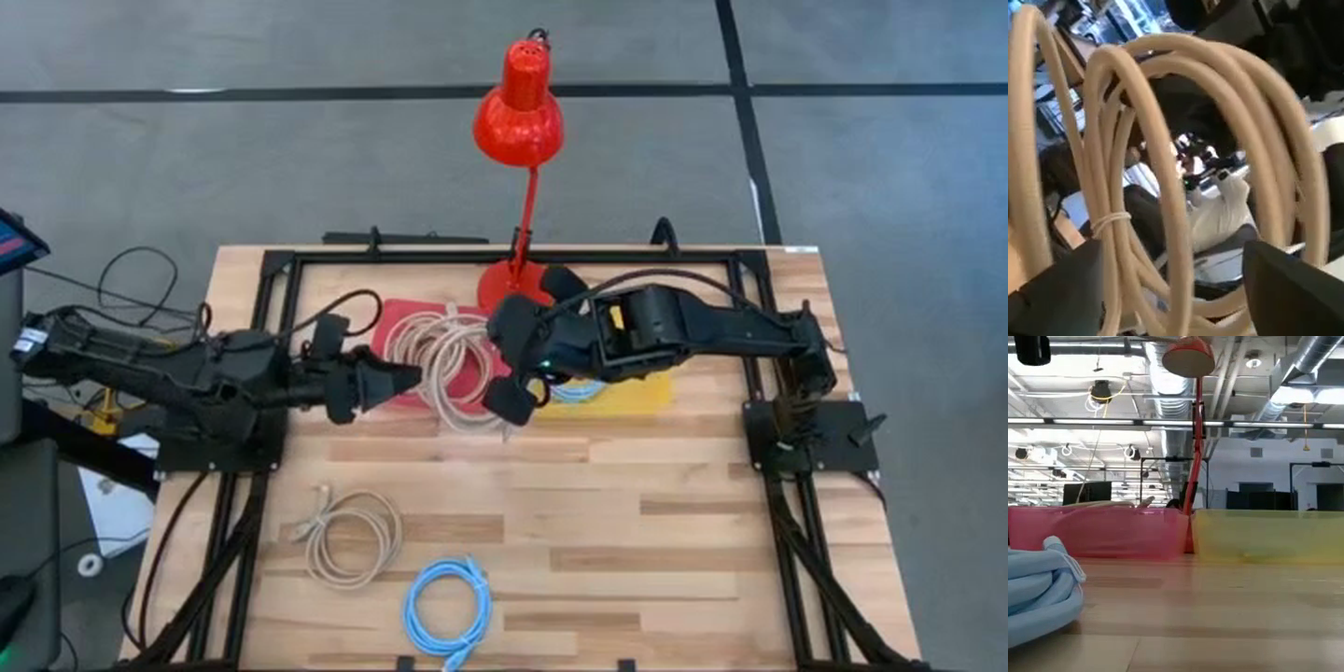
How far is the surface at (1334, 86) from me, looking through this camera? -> roughly 22.0cm
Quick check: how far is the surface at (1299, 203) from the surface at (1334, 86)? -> roughly 10.9cm
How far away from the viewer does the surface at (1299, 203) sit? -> roughly 13.6cm
